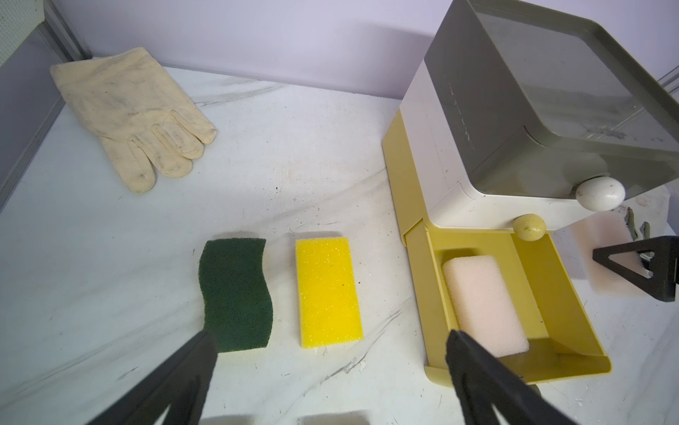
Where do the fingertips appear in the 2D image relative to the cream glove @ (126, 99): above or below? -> Below.
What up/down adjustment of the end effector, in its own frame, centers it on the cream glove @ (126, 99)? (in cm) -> Up: 6 centimeters.
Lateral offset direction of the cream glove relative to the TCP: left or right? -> Left.
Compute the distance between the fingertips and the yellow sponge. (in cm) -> 19 centimeters.
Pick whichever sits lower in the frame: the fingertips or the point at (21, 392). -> The point at (21, 392).
